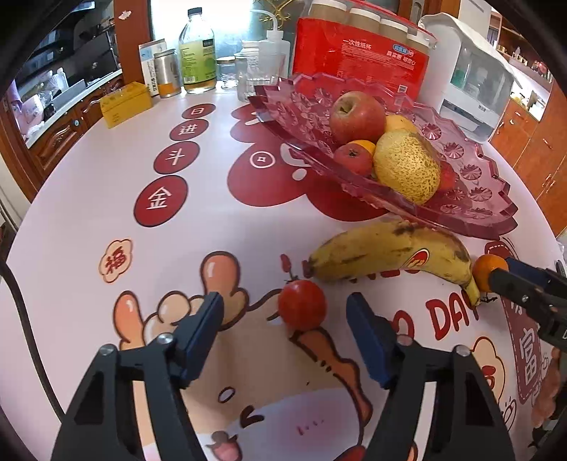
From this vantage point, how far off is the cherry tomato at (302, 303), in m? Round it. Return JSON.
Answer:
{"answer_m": 0.11}
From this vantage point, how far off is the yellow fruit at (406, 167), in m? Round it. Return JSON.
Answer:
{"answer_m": 0.13}
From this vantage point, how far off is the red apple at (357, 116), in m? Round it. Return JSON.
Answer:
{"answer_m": 0.18}
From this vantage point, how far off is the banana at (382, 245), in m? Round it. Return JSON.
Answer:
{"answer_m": 0.12}
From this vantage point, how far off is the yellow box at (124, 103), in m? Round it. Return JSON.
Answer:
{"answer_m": 0.26}
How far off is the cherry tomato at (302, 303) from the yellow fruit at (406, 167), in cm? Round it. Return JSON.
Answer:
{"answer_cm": 12}
